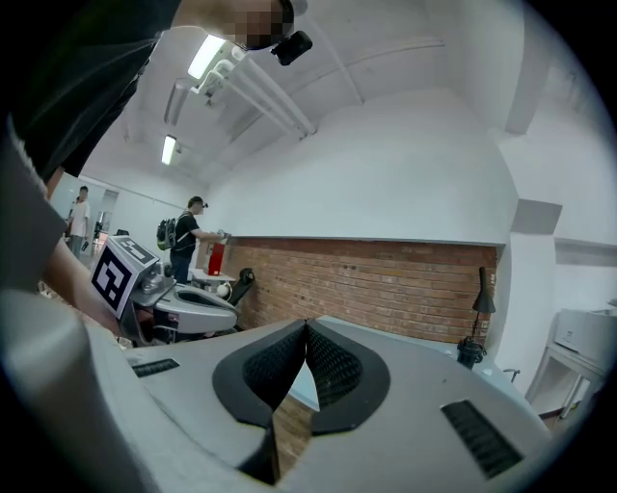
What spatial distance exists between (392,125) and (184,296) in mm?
1717

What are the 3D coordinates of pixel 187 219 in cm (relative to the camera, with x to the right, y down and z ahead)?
(-156.9, -39.5, 157.9)

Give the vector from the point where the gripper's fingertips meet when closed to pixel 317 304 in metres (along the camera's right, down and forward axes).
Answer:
(0.099, 0.465, 1.204)

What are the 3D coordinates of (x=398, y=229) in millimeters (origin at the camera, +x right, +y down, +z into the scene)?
(610, -132, 888)

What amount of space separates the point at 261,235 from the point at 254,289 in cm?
75.0

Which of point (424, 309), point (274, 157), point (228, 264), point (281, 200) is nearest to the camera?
point (424, 309)

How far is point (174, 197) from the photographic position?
333.8cm

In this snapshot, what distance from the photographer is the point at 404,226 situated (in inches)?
34.11

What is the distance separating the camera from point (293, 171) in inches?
63.49

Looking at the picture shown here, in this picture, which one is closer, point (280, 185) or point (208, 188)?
point (280, 185)

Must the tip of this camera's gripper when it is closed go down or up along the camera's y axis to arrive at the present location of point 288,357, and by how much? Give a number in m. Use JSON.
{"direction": "down", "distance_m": 0.022}

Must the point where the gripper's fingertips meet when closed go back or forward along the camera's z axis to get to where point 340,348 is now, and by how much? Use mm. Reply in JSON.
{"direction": "back", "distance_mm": 34}

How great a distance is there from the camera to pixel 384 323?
0.956m

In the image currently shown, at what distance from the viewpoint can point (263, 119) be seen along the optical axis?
1.673 meters

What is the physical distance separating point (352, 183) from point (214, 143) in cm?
284.1

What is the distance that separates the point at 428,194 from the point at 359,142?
2.675ft

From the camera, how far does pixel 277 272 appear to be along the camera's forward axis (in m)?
1.695

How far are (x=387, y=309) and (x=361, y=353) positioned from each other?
1.130 metres

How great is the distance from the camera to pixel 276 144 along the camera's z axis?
1.995m

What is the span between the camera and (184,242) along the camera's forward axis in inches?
63.36

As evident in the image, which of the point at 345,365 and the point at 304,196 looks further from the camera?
the point at 304,196

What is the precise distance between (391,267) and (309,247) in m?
0.779

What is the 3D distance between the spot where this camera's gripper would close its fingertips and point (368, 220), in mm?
1057

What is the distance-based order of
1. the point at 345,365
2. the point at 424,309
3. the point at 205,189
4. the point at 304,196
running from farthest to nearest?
1. the point at 205,189
2. the point at 304,196
3. the point at 424,309
4. the point at 345,365

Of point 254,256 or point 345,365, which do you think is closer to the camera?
point 345,365

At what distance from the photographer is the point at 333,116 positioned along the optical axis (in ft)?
4.617

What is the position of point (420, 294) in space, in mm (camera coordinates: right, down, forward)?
(788, 314, 850)
